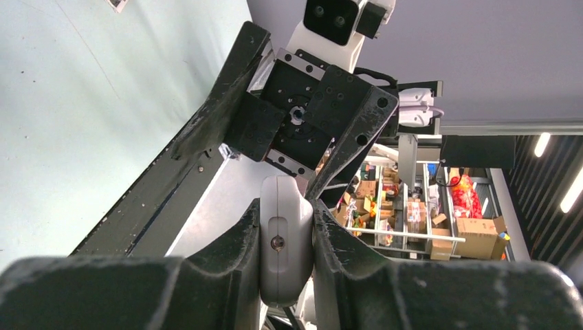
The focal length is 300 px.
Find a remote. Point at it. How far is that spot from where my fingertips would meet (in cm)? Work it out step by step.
Where the fingertips would meet: at (290, 203), depth ~ 14.9 cm
Remote: at (286, 275), depth ~ 10.3 cm
Forward = object depth - fingertip depth = 10.3 - 14.9 = -4.6 cm
Right of the fingertips ~ -0.1 cm
Down from the fingertips ~ 1.9 cm
Distance = sqrt(forward**2 + right**2 + down**2) = sqrt((-4.6)**2 + (-0.1)**2 + 1.9**2) = 5.0 cm
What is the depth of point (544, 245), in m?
3.52
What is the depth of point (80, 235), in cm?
33.3
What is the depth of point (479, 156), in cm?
95.0
